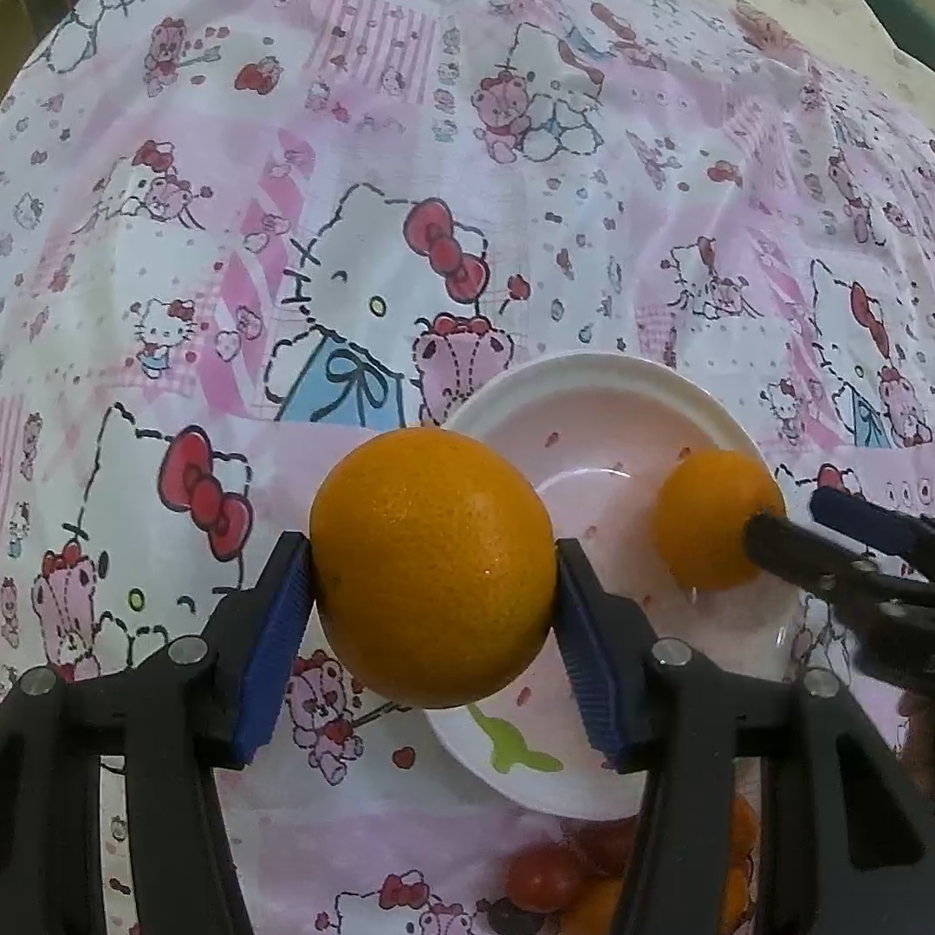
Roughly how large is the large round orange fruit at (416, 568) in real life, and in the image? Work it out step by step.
Actual size: about 4.8 cm
Edge pixels: (315, 577), (554, 556)
Size in the image = sqrt((554 - 315)^2 + (577 - 556)^2) = 240 px
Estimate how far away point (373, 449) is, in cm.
11.0
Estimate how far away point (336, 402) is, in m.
0.208
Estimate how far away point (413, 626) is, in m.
0.092
